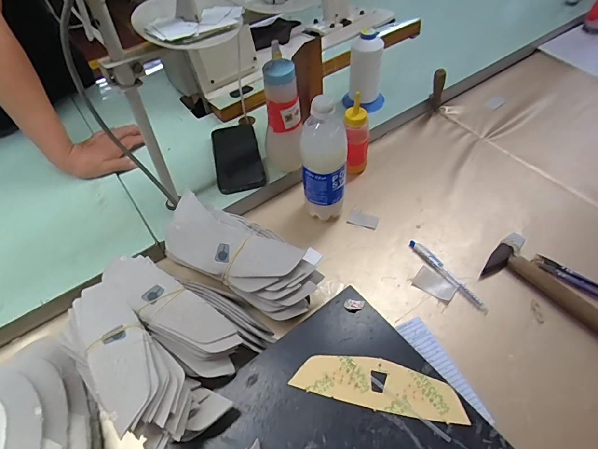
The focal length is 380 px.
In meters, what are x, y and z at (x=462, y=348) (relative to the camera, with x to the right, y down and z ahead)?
(0.202, 0.153, 0.469)

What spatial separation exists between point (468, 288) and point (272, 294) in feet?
0.900

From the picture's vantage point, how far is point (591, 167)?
25.60 inches

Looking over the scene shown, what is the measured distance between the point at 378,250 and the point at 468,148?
29.7 centimetres

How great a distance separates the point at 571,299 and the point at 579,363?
8.1cm

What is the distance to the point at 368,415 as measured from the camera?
41.0cm

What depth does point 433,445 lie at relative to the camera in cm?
39.0

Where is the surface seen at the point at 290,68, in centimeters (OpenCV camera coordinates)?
(-1.1, -21.0, 51.0)

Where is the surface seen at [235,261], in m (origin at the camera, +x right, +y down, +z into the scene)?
(-0.075, 0.043, 0.445)

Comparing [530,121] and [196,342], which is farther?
[530,121]

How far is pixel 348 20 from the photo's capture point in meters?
0.897

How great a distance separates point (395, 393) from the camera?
16.57 inches

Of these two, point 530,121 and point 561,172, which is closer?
point 561,172

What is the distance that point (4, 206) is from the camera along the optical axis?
638mm

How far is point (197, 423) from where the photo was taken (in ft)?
1.288

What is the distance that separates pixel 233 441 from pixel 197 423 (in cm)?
4.7

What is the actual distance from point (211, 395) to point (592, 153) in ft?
2.421

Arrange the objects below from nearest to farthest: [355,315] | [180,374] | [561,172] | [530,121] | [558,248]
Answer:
[180,374] → [355,315] → [558,248] → [561,172] → [530,121]

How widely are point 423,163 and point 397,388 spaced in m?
0.415

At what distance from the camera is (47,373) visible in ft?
1.399

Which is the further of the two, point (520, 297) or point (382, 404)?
point (520, 297)

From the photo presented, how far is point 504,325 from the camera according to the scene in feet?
1.597

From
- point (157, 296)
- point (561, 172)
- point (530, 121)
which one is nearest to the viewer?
point (157, 296)
